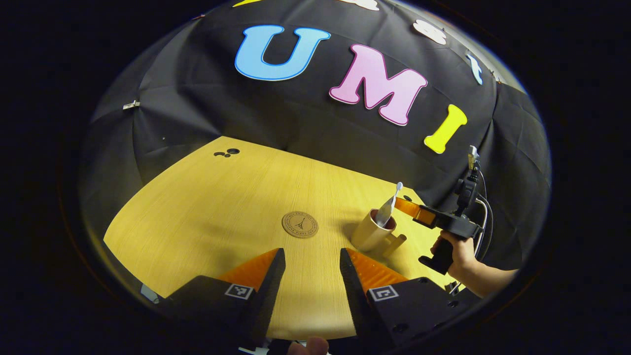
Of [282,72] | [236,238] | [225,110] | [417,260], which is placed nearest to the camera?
[236,238]

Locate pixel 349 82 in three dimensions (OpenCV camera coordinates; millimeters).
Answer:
(123, -408, 453)

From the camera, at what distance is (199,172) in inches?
15.39

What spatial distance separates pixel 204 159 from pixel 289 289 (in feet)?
1.681

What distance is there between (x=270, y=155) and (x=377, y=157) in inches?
18.71

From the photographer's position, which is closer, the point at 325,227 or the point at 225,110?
the point at 325,227

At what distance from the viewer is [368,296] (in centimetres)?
6.6

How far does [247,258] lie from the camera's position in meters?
0.244

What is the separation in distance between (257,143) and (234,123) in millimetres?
149

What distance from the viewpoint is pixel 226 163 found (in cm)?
48.0

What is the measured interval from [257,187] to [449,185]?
1027 millimetres

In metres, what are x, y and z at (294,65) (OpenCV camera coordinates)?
(-0.072, -0.459, 0.402)

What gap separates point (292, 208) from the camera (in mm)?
409

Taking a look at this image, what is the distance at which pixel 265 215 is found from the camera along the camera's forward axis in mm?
357

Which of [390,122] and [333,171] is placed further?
[333,171]

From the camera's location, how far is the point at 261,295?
68mm

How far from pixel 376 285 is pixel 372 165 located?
0.694 meters

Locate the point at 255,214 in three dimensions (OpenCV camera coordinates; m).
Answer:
(-0.141, 0.087, 0.347)

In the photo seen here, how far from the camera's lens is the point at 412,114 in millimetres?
517

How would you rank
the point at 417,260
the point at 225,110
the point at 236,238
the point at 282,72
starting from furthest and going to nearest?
the point at 225,110
the point at 282,72
the point at 417,260
the point at 236,238

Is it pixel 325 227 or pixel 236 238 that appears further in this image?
pixel 325 227

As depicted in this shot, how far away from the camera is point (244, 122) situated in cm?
57.6

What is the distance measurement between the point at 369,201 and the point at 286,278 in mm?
441
